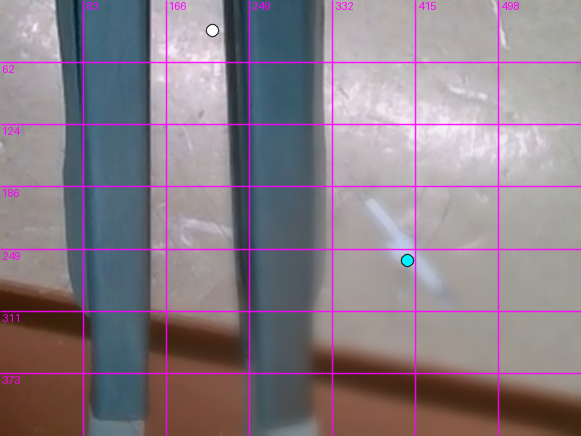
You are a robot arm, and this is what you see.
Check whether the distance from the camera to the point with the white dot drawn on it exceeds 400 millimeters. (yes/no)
No
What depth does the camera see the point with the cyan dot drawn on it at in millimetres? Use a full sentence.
From the lens, the point with the cyan dot drawn on it is about 219 millimeters away.
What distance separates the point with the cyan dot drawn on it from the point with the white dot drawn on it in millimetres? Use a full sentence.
The real-world distance between the point with the cyan dot drawn on it and the point with the white dot drawn on it is approximately 89 millimeters.
